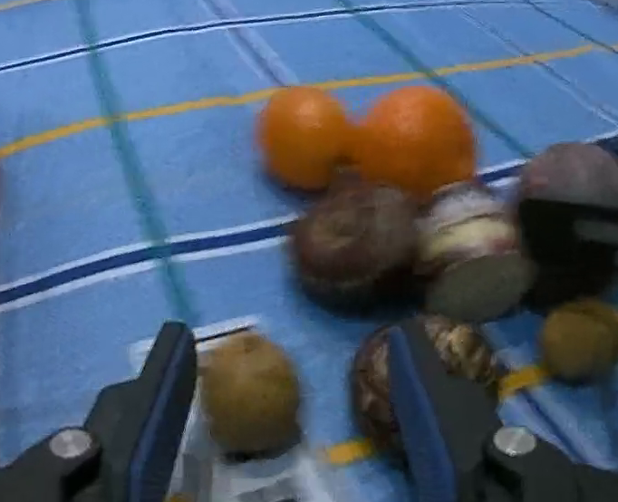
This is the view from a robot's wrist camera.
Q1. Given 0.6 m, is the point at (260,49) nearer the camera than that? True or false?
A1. true

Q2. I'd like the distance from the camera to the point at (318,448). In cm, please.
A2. about 13.5 cm

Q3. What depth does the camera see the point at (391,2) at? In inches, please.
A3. about 12.9 in

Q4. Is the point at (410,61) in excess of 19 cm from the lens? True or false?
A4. true

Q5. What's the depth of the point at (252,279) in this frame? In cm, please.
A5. about 17.1 cm

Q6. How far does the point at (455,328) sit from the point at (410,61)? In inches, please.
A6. about 7.1 in

